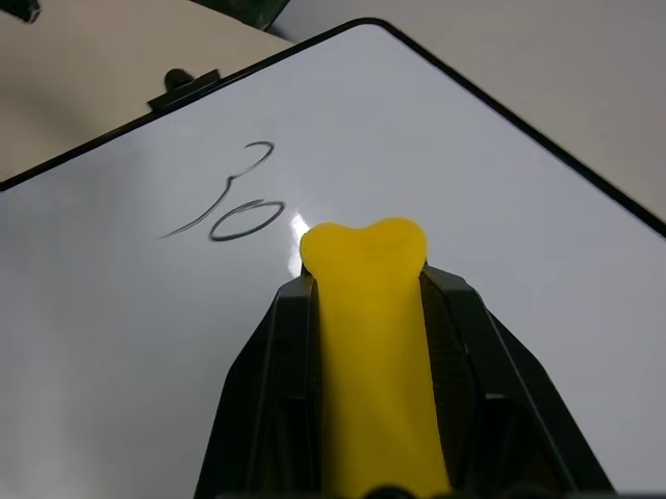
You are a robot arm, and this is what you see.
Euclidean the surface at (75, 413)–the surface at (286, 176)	4 in
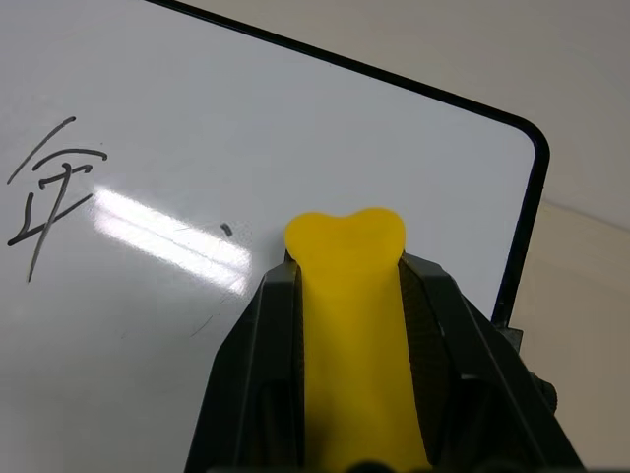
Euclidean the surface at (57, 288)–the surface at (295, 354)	4 in
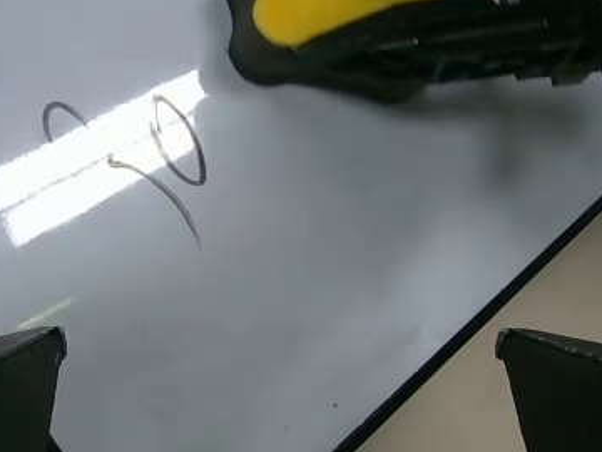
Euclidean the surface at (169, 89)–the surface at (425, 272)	4 in
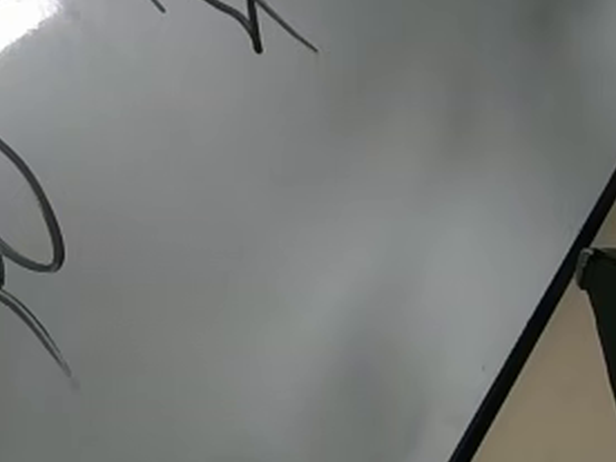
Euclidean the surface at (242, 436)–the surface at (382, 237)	2 in
